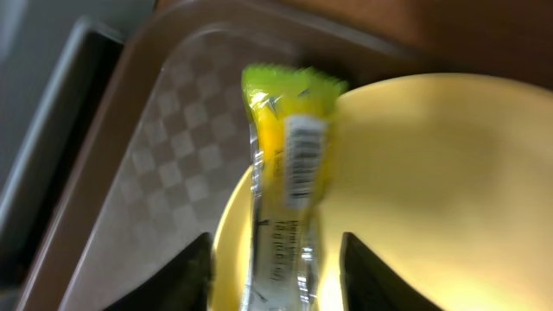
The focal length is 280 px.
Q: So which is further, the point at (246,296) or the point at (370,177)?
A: The point at (370,177)
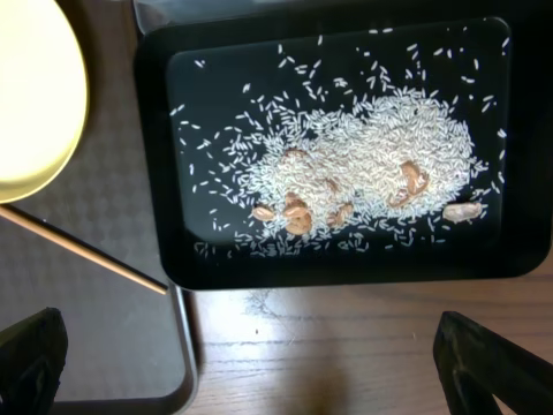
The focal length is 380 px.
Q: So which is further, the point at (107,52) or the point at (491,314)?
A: The point at (491,314)
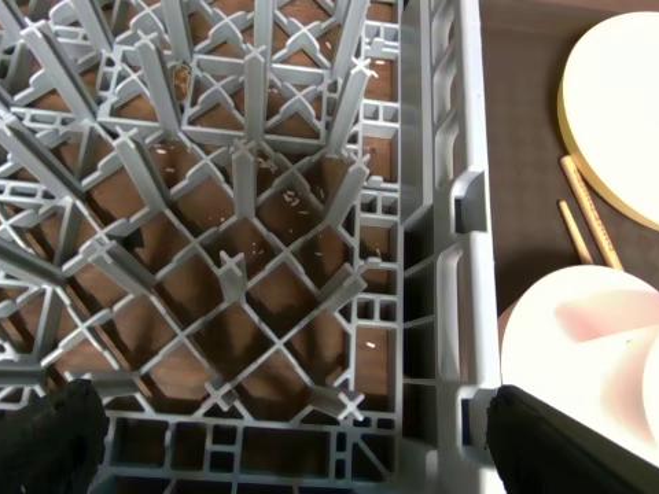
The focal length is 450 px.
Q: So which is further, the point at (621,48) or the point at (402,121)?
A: The point at (621,48)
